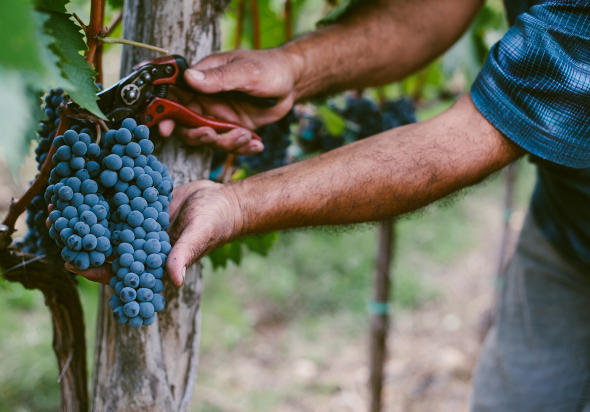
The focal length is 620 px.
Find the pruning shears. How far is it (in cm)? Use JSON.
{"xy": [155, 92], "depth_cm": 64.1}
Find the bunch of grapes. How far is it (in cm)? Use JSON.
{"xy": [114, 214], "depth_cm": 54.8}
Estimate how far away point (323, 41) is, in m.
0.86
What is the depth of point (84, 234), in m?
0.52
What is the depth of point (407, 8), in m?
0.94
